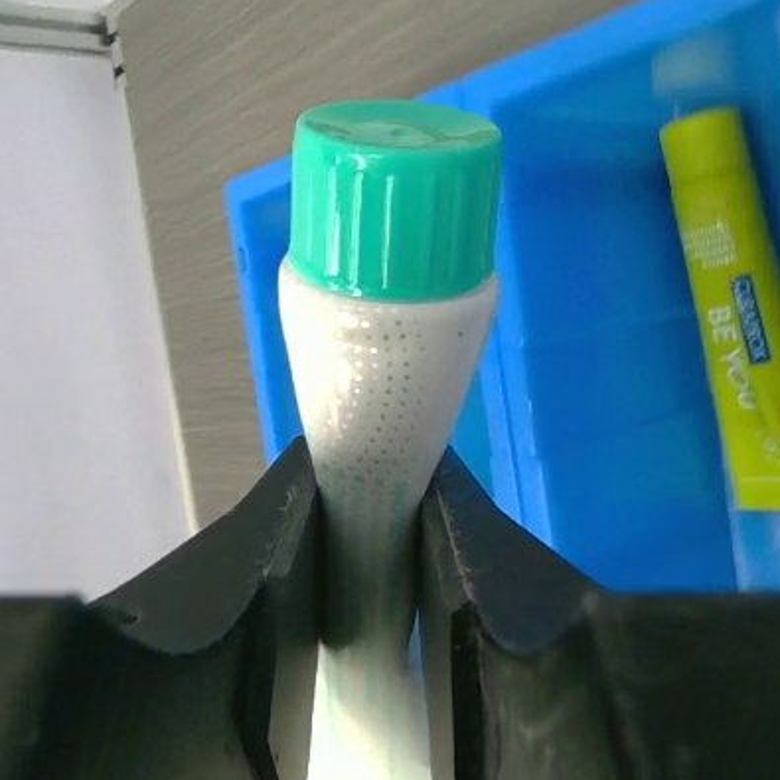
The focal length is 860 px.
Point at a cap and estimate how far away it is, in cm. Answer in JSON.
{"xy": [391, 158], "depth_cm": 9.6}
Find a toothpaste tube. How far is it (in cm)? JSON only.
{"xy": [769, 413], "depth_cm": 30.4}
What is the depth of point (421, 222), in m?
0.100
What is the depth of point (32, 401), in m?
0.707
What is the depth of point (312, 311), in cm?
10.6
